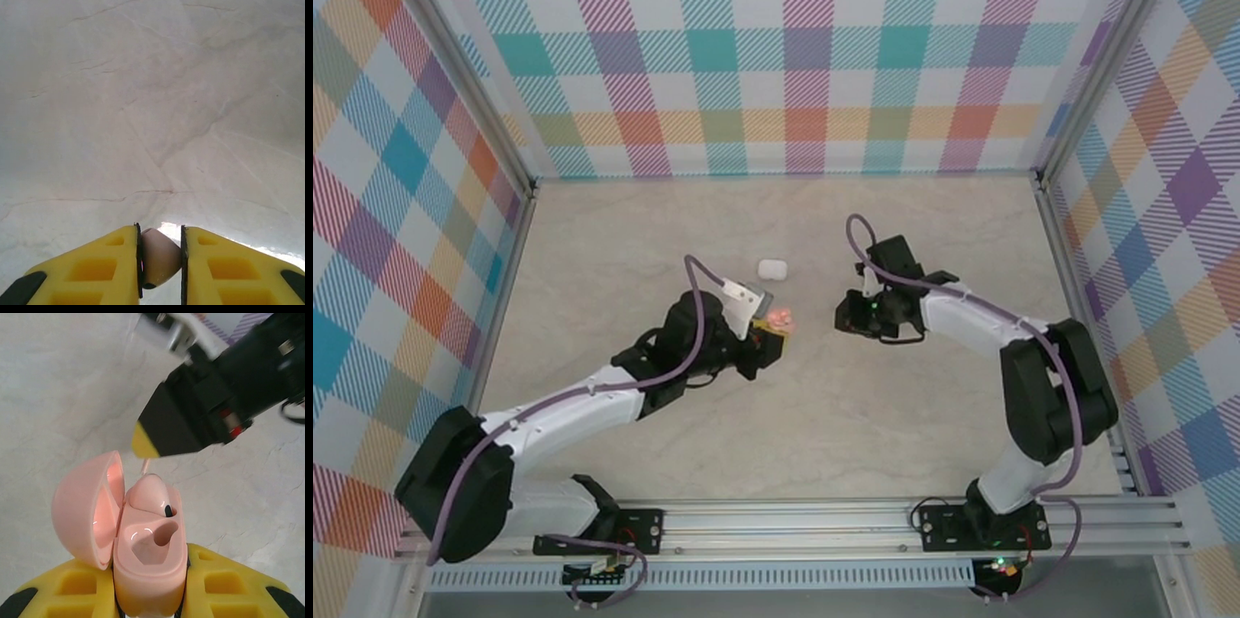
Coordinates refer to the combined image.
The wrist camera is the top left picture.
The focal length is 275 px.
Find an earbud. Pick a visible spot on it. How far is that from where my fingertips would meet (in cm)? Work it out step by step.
Where the fingertips would meet: at (161, 241), depth ≈ 9.3 cm
Earbud: at (160, 258), depth ≈ 8.5 cm
Ahead = object depth − fingertip depth = 8.5 − 9.3 = -0.8 cm
Right of the fingertips ≈ -0.1 cm
Down from the fingertips ≈ 0.2 cm
Total distance = √(ahead² + right² + down²) = √((-0.8)² + (-0.1)² + 0.2²) = 0.8 cm
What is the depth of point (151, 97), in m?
0.157
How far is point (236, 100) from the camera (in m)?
0.135
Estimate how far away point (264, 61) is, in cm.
12.6
